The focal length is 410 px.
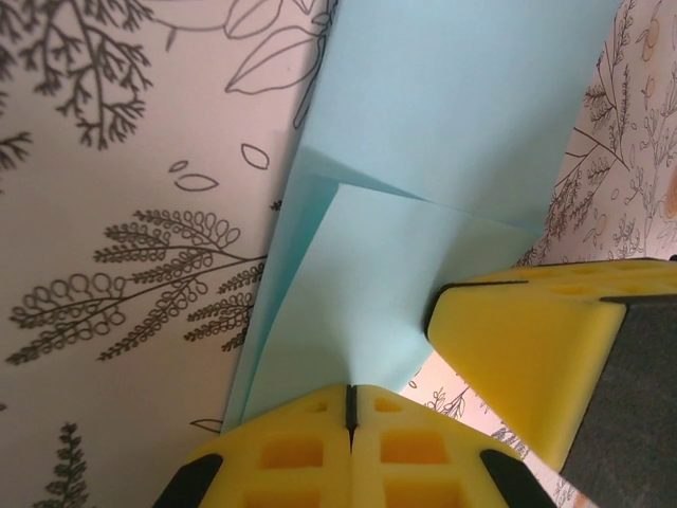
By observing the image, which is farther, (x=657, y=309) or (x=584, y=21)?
(x=584, y=21)

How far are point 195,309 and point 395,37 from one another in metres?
0.06

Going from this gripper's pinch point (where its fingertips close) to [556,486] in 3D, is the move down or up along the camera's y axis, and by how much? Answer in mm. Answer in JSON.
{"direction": "down", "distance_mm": 93}

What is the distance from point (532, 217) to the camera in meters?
0.13

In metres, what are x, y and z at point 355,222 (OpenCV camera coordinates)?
(0.003, -0.006, 0.081)

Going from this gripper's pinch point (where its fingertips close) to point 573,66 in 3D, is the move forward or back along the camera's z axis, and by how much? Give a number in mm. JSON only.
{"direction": "forward", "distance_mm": 23}

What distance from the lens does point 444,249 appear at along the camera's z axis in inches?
3.96

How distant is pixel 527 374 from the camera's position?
83 mm

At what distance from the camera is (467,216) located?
0.338ft

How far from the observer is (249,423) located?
7.4cm

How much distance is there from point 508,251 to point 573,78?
0.05 m

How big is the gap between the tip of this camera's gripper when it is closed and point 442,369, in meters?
0.04

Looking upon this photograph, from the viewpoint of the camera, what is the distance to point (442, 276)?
103 mm

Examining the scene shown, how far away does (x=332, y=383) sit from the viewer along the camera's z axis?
9.0 centimetres

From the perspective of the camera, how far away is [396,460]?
0.07 meters

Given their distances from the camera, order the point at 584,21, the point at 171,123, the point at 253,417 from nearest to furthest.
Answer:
the point at 171,123 → the point at 253,417 → the point at 584,21

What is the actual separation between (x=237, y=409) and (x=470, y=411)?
8.9 centimetres

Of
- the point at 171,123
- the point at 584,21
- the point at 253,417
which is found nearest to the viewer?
the point at 171,123

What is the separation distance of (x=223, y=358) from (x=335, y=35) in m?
0.06

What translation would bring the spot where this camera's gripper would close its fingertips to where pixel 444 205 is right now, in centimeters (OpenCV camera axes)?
(2.2, -4.6, 0.3)

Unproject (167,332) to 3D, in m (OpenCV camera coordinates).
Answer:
(-0.027, 0.012, 0.065)

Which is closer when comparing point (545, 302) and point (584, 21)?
point (545, 302)

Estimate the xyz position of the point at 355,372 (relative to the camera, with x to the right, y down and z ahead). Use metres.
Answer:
(0.003, 0.027, 0.094)

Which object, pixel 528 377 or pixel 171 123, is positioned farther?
pixel 528 377

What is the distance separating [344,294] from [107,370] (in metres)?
0.04

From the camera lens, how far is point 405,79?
80 mm

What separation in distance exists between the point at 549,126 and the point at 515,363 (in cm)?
7.2
